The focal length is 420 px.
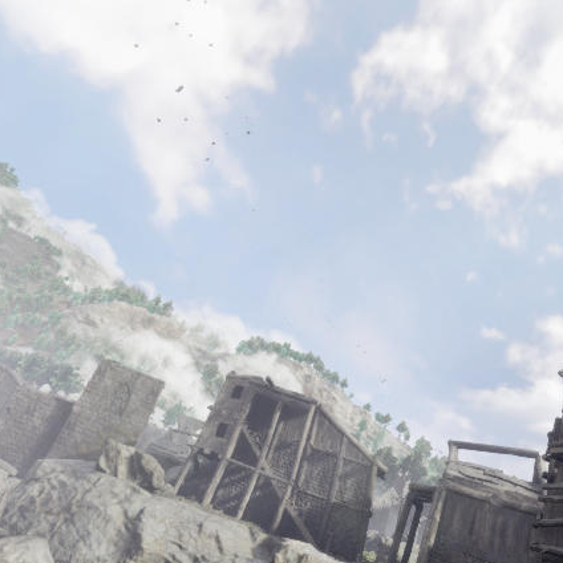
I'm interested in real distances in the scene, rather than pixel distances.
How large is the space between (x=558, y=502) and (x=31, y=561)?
71.4 ft

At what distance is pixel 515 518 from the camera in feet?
61.3

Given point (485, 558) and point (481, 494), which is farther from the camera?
point (481, 494)

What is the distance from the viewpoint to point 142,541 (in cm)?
2052

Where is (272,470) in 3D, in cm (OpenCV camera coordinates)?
(-48, 1339, 2921)

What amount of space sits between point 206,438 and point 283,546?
19.1m

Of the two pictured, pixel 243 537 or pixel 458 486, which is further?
pixel 243 537

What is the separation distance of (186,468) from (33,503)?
856cm

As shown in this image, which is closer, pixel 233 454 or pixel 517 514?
pixel 517 514

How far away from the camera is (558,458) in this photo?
43.0 ft

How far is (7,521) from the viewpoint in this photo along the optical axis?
2267cm

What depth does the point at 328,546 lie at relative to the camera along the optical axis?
24550mm

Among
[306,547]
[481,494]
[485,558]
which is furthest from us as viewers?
[481,494]

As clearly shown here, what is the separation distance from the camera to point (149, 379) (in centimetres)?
4046

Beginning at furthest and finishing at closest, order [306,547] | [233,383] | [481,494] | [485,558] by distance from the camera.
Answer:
[233,383] > [481,494] > [485,558] > [306,547]

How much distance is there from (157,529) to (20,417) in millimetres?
22997

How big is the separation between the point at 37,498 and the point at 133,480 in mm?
4830

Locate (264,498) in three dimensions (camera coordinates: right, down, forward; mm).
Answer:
(-1007, 14959, 28466)

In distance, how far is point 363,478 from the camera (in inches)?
1110

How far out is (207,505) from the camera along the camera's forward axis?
87.2 feet

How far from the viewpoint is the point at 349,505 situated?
27351 millimetres

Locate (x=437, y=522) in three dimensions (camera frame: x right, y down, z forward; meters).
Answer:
(7.64, 11.84, 19.64)

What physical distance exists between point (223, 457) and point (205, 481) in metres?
3.08
